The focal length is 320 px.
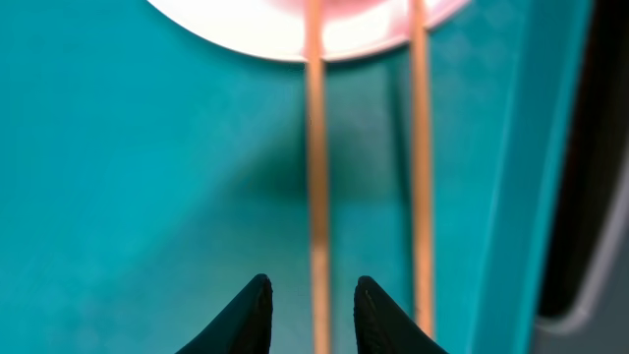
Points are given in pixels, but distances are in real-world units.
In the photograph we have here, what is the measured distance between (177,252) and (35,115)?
0.310 ft

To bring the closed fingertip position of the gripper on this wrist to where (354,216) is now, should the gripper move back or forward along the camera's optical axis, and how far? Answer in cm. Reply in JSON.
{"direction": "forward", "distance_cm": 5.6}

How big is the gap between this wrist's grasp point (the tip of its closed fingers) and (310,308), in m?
0.066

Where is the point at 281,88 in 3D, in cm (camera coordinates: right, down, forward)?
(-1.4, -4.0, 14.8)

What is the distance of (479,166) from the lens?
0.147 meters

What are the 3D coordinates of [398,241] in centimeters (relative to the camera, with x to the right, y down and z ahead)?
(4.1, 3.1, 15.0)

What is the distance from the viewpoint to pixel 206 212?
152mm

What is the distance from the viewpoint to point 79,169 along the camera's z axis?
0.501ft

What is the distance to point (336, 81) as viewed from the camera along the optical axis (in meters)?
0.147

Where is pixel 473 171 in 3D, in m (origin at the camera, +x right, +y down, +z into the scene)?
(0.075, -0.002, 0.147)

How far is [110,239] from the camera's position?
0.507ft

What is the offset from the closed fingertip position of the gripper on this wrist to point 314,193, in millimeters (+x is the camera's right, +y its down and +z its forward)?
(1, -27, 55)

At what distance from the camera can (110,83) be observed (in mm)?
150

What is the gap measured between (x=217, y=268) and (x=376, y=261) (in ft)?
0.251

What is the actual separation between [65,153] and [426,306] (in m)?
0.182

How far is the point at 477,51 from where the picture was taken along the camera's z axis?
14.4cm

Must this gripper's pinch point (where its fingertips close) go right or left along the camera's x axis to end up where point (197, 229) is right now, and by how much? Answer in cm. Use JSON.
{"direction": "left", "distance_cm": 5.5}

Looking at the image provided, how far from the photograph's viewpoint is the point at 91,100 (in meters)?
0.151

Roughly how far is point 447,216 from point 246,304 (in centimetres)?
10.9

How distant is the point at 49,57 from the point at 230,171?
0.334ft

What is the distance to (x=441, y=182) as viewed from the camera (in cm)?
14.8

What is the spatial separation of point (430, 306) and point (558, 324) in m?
0.059
